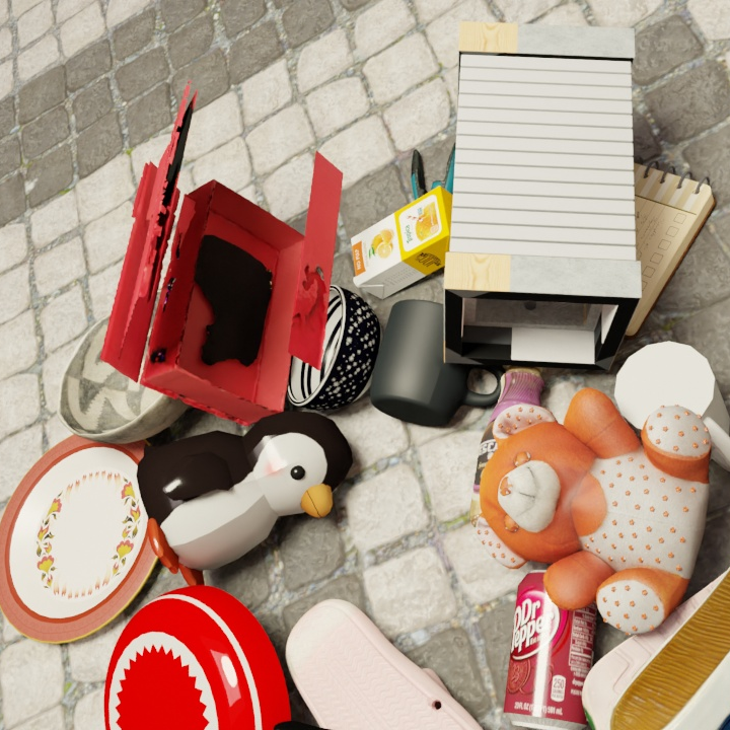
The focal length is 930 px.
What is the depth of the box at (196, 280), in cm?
83.2
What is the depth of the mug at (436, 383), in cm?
85.2
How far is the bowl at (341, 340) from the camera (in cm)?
89.7
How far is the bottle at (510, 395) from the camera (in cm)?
80.1
